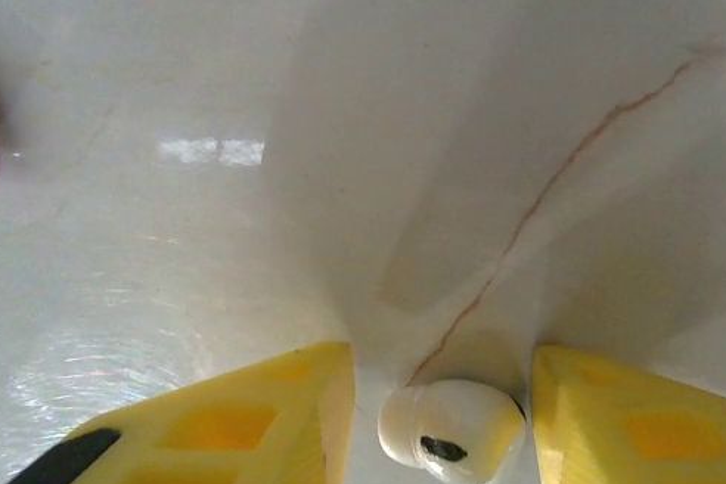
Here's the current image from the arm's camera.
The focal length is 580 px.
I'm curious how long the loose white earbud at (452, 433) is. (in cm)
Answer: 2.3 centimeters
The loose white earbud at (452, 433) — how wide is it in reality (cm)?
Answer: 1.6 centimeters
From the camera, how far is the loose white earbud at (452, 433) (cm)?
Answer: 8.6 centimeters
